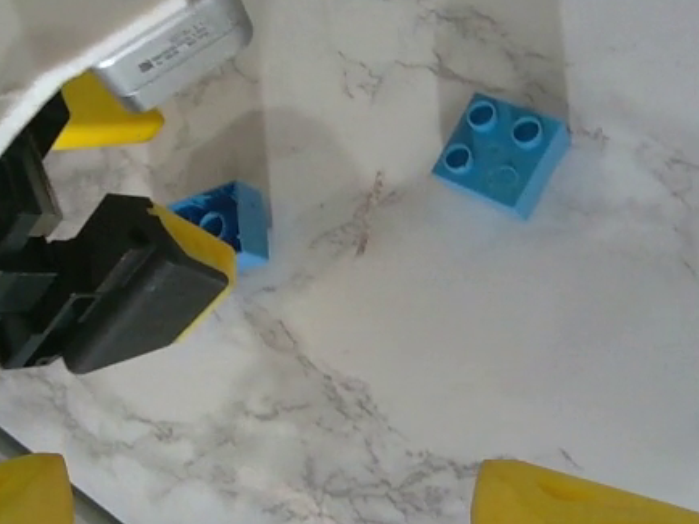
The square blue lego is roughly 3.5 centimetres across.
